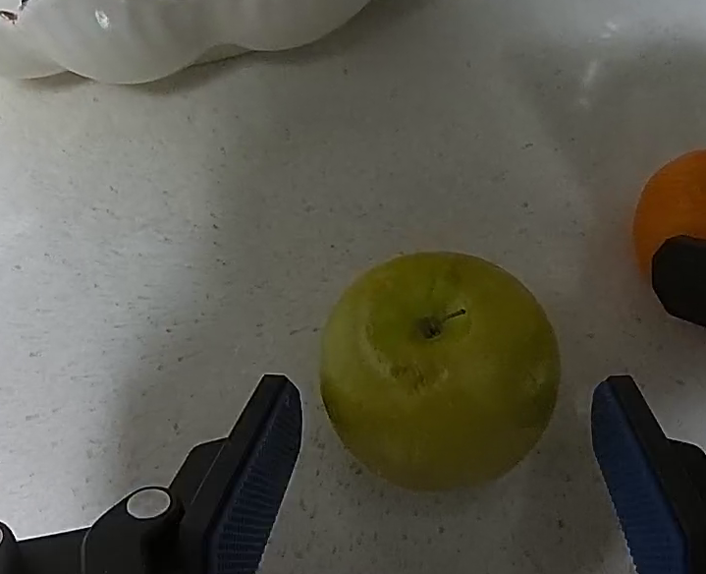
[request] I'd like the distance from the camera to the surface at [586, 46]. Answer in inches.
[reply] about 7.9 inches
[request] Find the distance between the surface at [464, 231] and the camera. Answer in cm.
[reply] about 16.5 centimeters
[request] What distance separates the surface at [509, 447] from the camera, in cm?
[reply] about 10.6 centimeters
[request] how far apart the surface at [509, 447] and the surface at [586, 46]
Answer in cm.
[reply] about 16.3 centimeters
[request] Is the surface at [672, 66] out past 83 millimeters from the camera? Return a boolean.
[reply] true
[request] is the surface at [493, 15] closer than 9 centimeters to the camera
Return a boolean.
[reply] false
